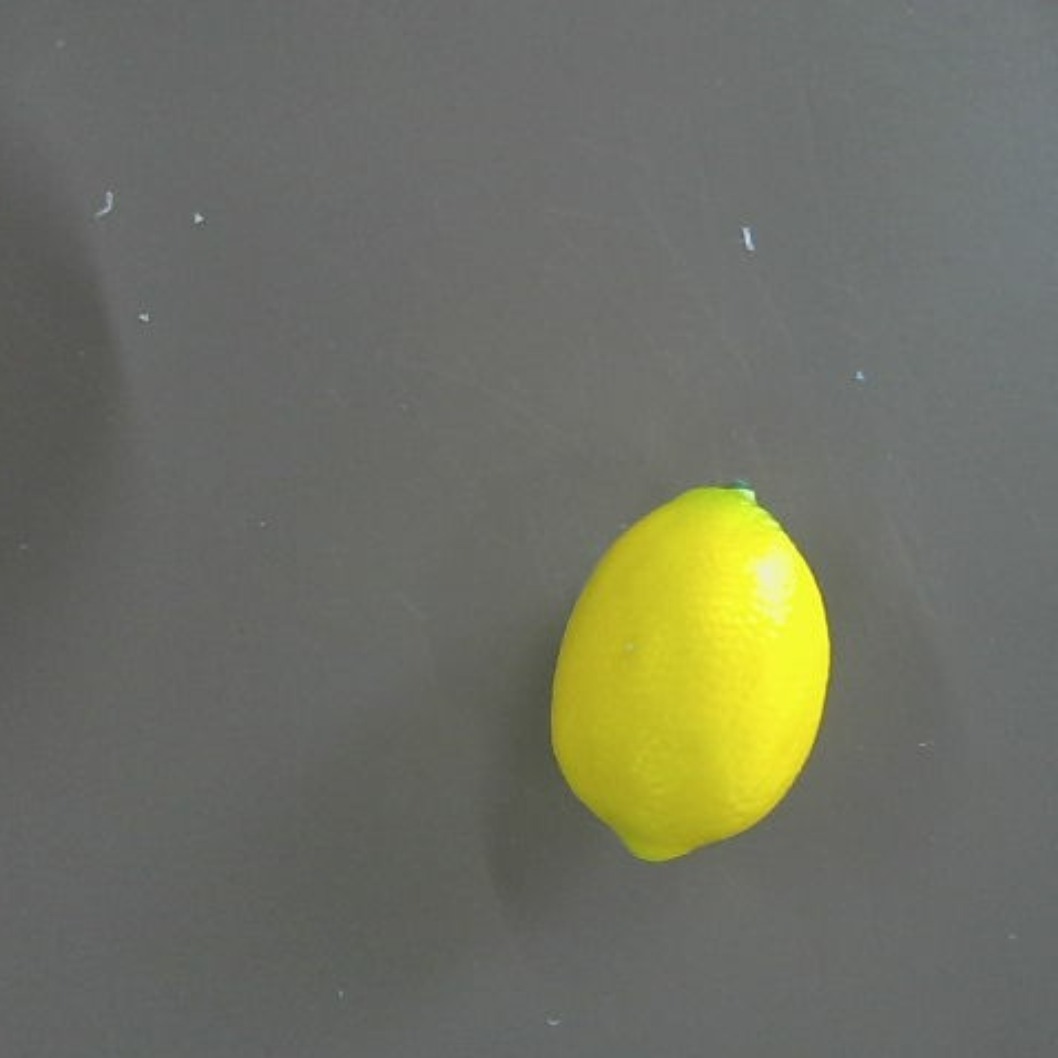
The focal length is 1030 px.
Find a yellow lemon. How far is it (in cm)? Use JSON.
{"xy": [691, 665], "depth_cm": 22.8}
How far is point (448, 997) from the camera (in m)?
0.286
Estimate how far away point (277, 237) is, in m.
0.295
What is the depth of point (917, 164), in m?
0.301
